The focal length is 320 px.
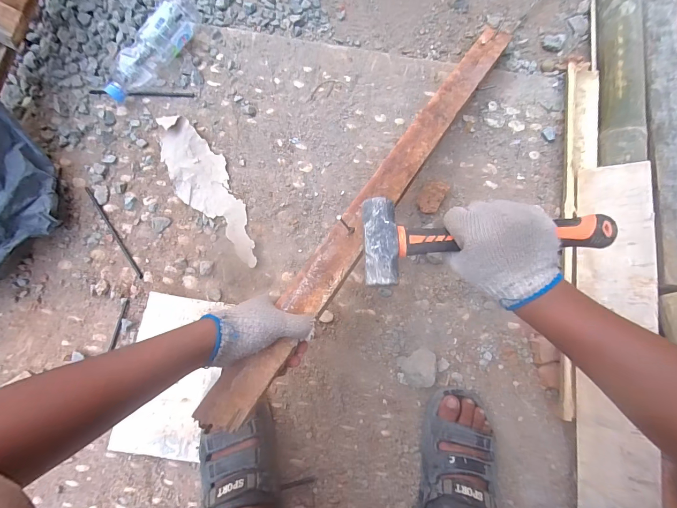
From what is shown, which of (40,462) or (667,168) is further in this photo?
(667,168)

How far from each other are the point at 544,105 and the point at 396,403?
64.3cm

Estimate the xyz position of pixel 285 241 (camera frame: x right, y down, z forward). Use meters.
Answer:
(-0.101, -0.023, 0.609)

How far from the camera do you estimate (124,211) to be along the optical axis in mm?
610

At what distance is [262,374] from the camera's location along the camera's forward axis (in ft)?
1.267

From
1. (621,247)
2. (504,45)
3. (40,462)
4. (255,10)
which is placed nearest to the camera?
(40,462)

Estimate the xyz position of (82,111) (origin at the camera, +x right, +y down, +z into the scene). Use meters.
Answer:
(-0.506, -0.281, 0.636)

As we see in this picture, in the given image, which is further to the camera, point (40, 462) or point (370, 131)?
point (370, 131)

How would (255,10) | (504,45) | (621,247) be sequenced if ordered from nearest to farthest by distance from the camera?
(621,247)
(504,45)
(255,10)

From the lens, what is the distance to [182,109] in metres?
0.642

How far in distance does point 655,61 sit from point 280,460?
0.967m

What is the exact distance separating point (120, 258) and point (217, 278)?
187mm

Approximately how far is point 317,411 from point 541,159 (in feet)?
2.070

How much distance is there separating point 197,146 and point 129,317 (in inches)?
13.40

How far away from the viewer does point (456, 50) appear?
0.678m

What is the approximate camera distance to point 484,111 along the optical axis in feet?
2.109

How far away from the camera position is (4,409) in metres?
0.222

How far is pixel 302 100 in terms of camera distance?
642mm

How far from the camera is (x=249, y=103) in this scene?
0.643 m

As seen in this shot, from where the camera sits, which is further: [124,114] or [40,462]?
[124,114]

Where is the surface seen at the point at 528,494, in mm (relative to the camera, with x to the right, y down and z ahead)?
(314, 398, 532)

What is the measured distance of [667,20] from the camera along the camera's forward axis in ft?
1.951

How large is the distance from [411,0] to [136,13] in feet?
1.901
